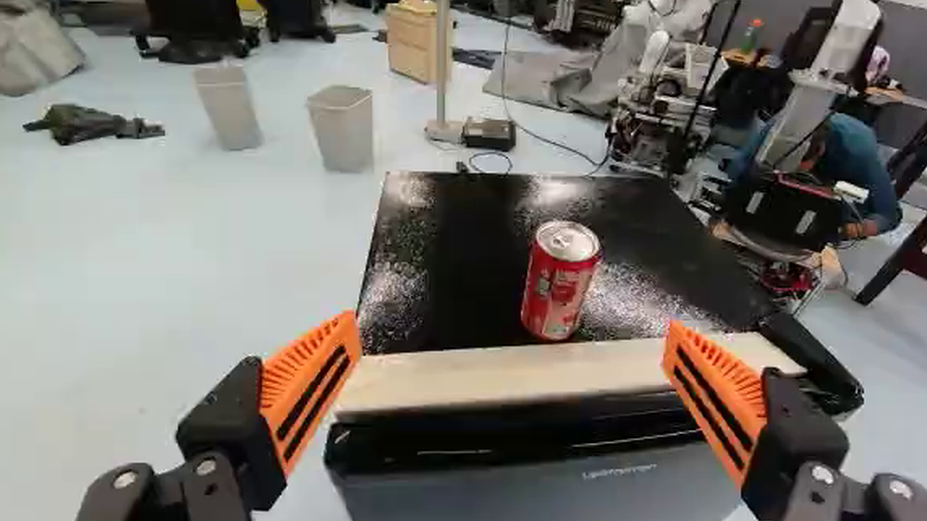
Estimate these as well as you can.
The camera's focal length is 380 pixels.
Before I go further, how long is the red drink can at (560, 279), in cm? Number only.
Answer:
11.7
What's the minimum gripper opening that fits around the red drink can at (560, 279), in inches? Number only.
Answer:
2.2
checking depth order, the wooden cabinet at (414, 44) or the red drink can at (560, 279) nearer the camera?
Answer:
red drink can
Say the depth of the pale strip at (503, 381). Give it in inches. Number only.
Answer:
13.3
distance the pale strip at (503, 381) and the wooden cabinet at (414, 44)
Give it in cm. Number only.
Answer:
355.5
